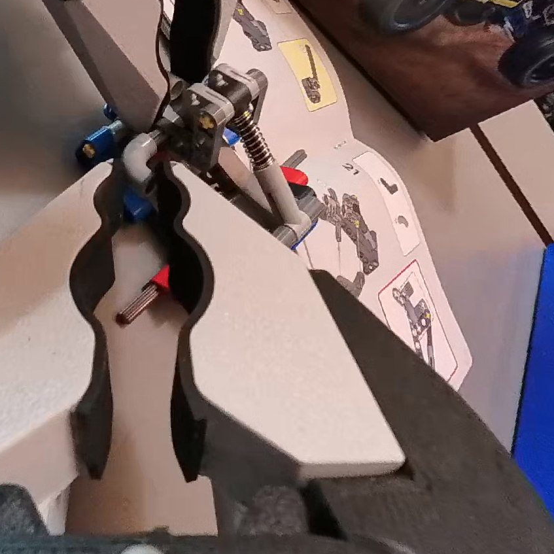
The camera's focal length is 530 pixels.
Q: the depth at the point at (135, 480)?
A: About 153 mm
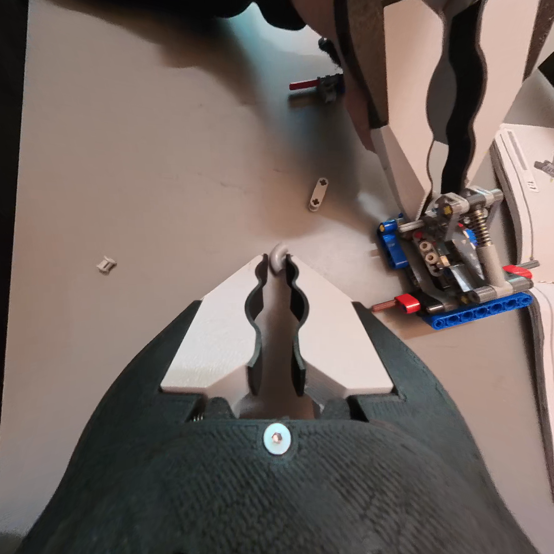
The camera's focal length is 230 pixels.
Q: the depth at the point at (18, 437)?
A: About 125 mm
